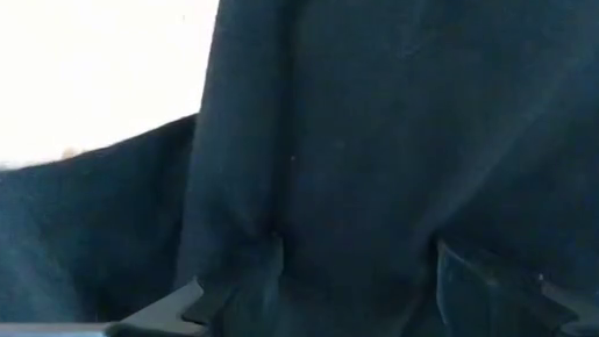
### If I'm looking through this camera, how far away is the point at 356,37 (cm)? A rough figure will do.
9 cm

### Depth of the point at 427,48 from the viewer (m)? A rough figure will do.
0.09 m

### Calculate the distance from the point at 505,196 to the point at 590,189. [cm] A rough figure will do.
2 cm

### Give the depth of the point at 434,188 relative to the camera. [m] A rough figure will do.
0.10 m

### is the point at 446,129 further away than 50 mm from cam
yes

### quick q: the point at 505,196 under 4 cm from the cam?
no

